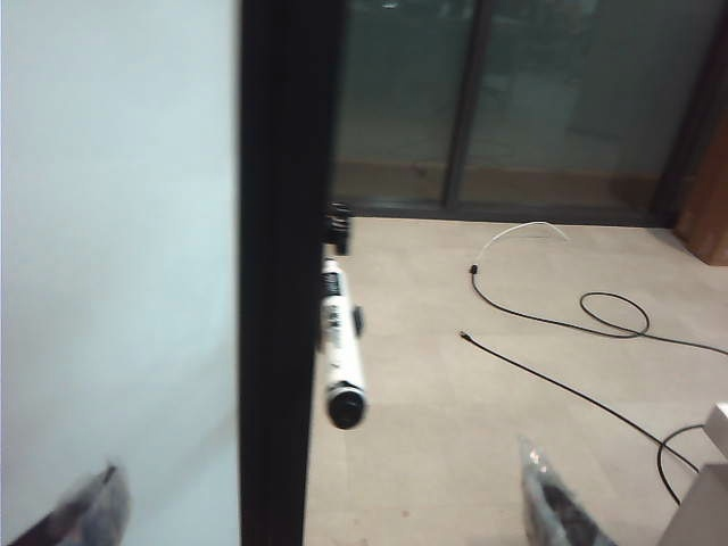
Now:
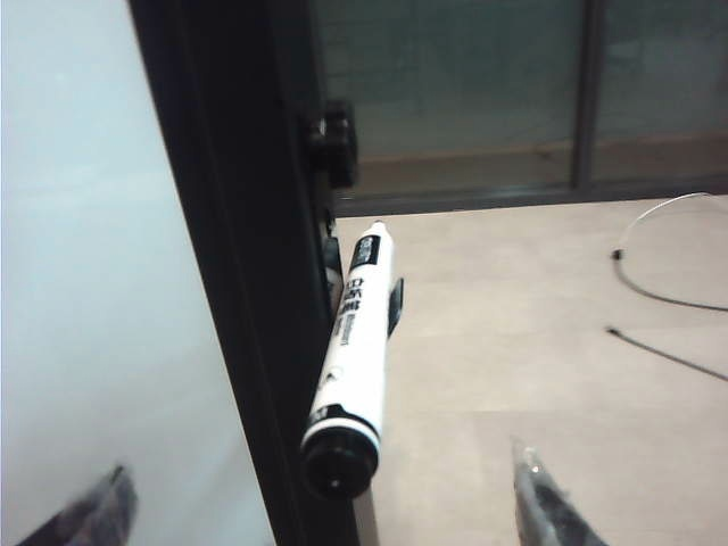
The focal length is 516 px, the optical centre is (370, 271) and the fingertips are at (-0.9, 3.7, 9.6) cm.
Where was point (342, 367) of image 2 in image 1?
[340, 361]
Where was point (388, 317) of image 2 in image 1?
[354, 331]
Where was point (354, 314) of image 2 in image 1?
[339, 329]
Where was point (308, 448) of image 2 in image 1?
[333, 402]
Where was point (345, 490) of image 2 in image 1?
[351, 425]
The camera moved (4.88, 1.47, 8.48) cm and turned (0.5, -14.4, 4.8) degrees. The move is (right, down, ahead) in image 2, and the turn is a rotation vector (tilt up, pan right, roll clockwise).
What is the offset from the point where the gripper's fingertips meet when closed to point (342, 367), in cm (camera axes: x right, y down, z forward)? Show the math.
Same point in image 1: (340, 361)
Lens distortion: small
Without the rotation = (340, 361) rotated by (-0.5, 14.4, -4.8) degrees = (479, 364)
Parallax in x = 479 - 342 = 137 px
Pixels from centre = 479 - 370 = 109 px
Depth = (focal length * move right - pixels from centre * move ahead) / parallax = (516 * 4.88 - 109 * 8.48) / 137 = (2518.08 - 924.32) / 137 = 1593.76 / 137 = 11.6 cm
Right of the camera = (x - centre x) * depth / focal length = (342 - 370) * 11.6 / 516 = -0.6 cm
Down from the camera = (y - centre y) * depth / focal length = (367 - 271) * 11.6 / 516 = 2.2 cm
Offset = (right, down, depth) - fingertips = (-0.6, 2.2, 11.6) - (-0.9, 3.7, 9.6) = (0.3, -1.5, 2.0) cm
Would the fingertips close on that exact spot? no
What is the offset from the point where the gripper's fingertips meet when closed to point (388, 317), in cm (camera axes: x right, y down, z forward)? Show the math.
Same point in image 1: (354, 331)
Lens distortion: small
Without the rotation = (354, 331) rotated by (-0.5, 14.4, -4.8) degrees = (491, 333)
Parallax in x = 491 - 388 = 103 px
Pixels from centre = 491 - 370 = 121 px
Depth = (focal length * move right - pixels from centre * move ahead) / parallax = (516 * 4.88 - 121 * 8.48) / 103 = (2518.08 - 1026.08) / 103 = 1492 / 103 = 14.5 cm
Right of the camera = (x - centre x) * depth / focal length = (388 - 370) * 14.5 / 516 = 0.5 cm
Down from the camera = (y - centre y) * depth / focal length = (317 - 271) * 14.5 / 516 = 1.3 cm
Offset = (right, down, depth) - fingertips = (0.5, 1.3, 14.5) - (-0.9, 3.7, 9.6) = (1.4, -2.4, 4.9) cm
Would the fingertips close on that exact spot? no
